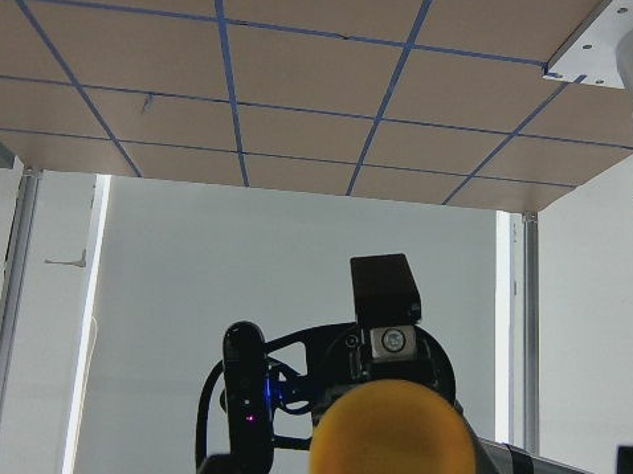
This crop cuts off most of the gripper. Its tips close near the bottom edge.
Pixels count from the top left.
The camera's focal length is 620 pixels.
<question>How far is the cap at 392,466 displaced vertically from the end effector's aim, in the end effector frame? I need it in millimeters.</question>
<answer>down by 1</answer>
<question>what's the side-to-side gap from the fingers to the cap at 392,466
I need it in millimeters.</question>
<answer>left by 9</answer>
